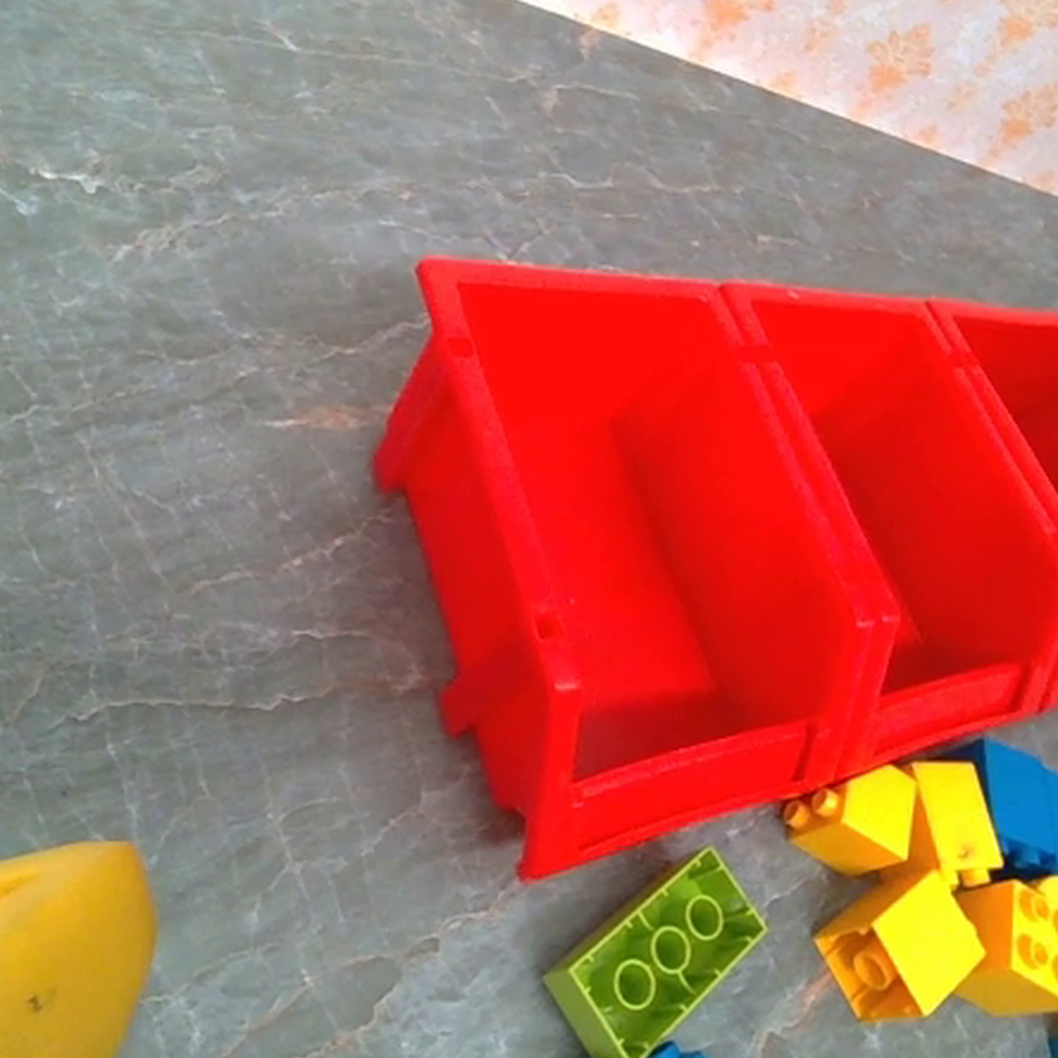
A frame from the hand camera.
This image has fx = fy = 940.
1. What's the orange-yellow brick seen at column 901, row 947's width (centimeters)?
5 centimeters.
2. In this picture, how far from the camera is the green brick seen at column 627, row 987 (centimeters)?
27 centimeters.
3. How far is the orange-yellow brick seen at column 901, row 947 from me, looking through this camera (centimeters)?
30 centimeters.
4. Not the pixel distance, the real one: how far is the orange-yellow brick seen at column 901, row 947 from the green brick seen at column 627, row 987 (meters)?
0.09 meters.
